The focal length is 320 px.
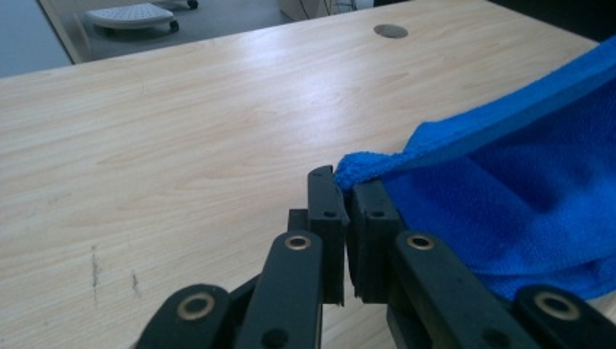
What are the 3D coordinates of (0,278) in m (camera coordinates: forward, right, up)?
(0.185, -0.181, -0.061)

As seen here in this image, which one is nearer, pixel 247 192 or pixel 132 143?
pixel 247 192

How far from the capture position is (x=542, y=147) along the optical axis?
0.18m

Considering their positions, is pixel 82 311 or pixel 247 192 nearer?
pixel 82 311

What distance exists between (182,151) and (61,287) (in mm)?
124

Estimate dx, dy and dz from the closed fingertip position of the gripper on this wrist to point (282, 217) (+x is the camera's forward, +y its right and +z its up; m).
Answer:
(0.110, -0.028, -0.023)

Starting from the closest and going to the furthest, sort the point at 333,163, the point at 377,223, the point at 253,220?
1. the point at 377,223
2. the point at 253,220
3. the point at 333,163

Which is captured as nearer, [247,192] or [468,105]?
[247,192]

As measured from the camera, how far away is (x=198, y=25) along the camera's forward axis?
181.4 cm

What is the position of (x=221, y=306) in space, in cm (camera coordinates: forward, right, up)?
(5.7, -1.6, -2.4)

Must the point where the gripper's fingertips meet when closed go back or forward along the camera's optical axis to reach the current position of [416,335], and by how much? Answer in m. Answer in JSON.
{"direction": "back", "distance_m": 0.050}

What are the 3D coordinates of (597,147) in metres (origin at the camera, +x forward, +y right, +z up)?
(0.178, 0.164, 0.015)

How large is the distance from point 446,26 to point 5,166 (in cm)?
54.5

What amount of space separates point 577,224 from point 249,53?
359mm

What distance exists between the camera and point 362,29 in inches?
17.80

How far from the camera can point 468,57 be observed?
0.41 m

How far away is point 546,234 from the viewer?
168mm

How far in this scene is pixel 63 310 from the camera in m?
0.17

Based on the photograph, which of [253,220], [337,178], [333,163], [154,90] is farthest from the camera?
[154,90]

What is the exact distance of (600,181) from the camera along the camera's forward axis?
176 mm

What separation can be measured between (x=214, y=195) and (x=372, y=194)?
0.17m

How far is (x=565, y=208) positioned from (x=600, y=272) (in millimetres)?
38

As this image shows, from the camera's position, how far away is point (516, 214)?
0.560 ft

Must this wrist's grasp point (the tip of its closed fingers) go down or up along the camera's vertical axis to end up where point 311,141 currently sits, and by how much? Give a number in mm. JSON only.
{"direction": "up", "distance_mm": 36}

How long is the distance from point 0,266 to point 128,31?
1930 millimetres

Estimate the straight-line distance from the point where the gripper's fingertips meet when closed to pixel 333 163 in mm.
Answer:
149

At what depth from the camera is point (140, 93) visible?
0.32 metres
